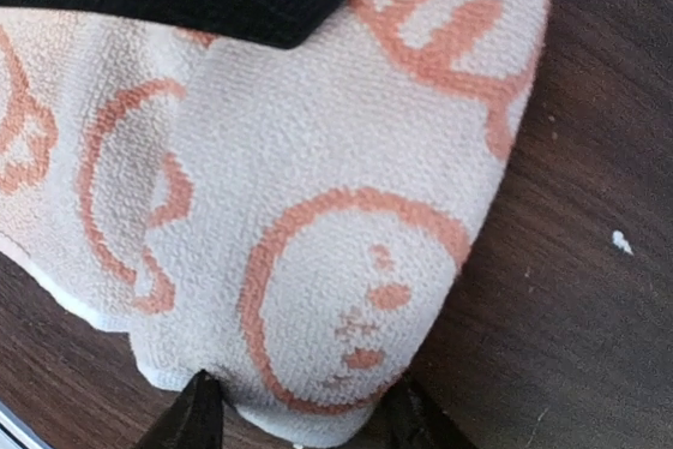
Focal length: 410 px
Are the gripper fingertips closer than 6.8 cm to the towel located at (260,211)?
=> Yes.
